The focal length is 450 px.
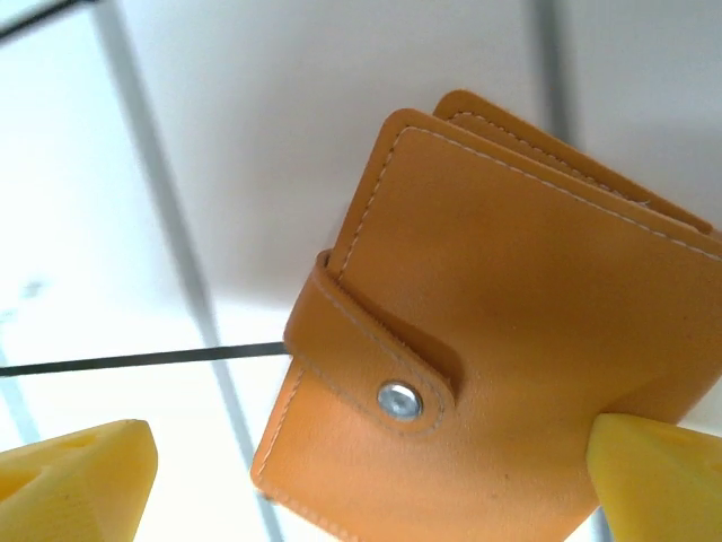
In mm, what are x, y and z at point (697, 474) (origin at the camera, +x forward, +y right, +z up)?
(65, 49, -29)

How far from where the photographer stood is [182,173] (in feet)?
0.388

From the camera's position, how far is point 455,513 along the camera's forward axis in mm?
102

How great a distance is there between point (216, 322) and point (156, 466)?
0.144ft

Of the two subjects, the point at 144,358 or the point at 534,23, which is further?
the point at 144,358

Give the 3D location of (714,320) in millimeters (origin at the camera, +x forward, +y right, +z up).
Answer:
(76, 61, -8)

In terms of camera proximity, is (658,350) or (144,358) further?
(144,358)

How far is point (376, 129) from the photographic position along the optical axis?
0.100m

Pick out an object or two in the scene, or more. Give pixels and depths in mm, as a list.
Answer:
- strap [372, 339]: 87 mm
- white tiled tabletop [282, 136]: 107 mm
- card holder [496, 339]: 85 mm
- round silver snap [398, 400]: 90 mm

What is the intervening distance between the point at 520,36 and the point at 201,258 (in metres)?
0.095

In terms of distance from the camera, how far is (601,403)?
0.086 metres

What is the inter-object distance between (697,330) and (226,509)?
146 millimetres

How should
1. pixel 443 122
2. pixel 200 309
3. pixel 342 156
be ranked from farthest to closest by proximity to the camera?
pixel 200 309 > pixel 342 156 > pixel 443 122

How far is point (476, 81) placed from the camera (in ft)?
0.299

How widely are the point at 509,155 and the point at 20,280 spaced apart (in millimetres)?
160

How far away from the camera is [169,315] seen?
0.134m

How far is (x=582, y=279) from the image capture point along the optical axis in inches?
3.09

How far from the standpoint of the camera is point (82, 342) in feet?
0.490
